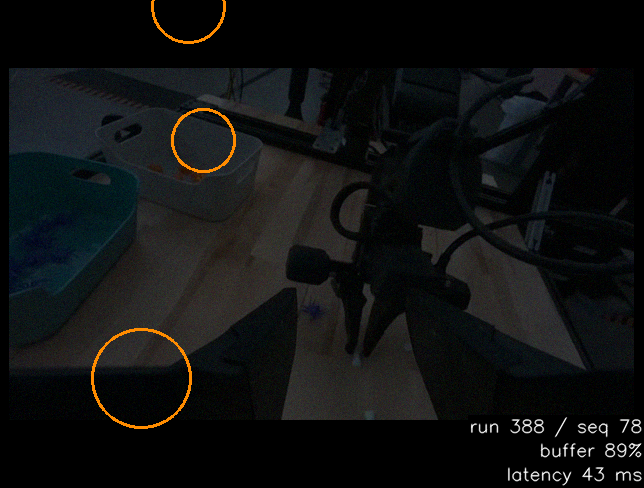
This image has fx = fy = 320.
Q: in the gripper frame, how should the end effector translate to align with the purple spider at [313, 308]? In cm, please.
left by 2.3 cm, then down by 14.0 cm
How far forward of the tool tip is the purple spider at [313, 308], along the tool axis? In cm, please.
around 22.9 cm
